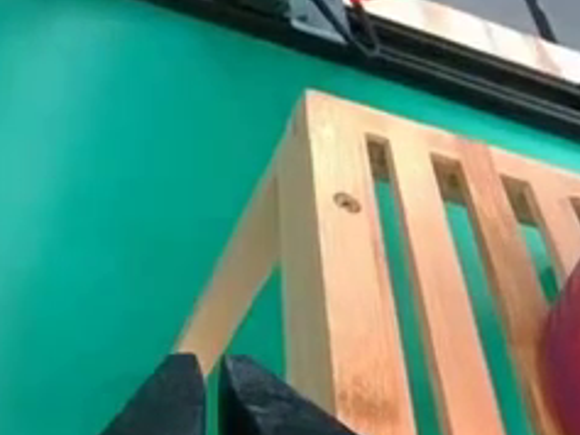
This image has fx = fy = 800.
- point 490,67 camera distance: 756 millimeters
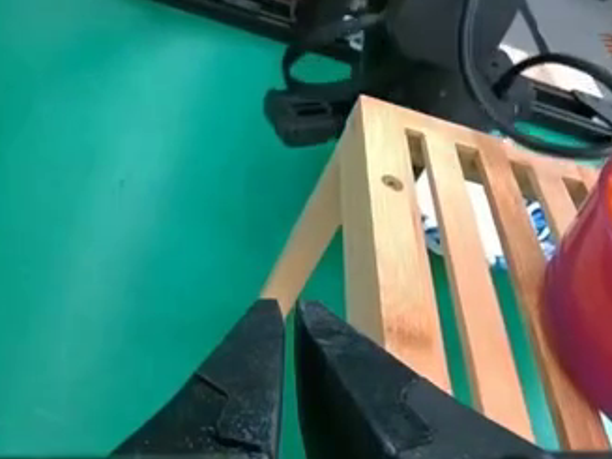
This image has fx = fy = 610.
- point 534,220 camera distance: 281 millimeters
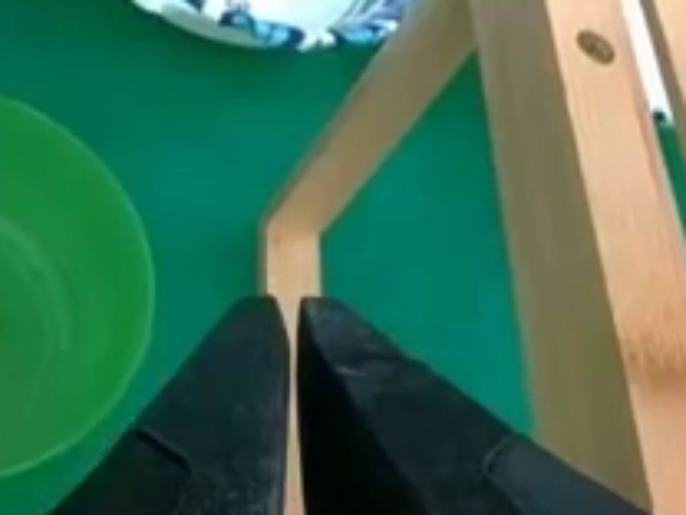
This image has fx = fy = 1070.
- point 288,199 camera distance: 355 millimeters
